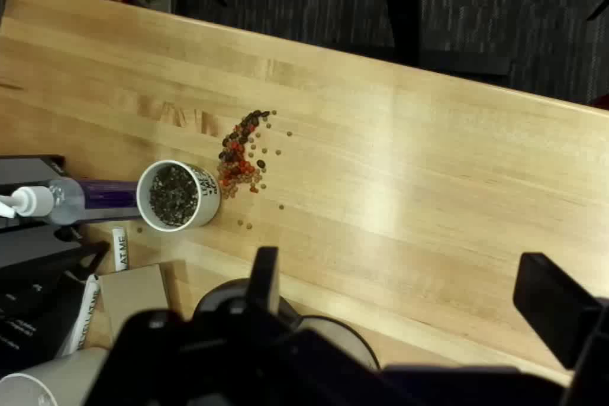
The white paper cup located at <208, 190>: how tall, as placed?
about 2.2 inches

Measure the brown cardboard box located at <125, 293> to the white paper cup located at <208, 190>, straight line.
about 6.7 inches

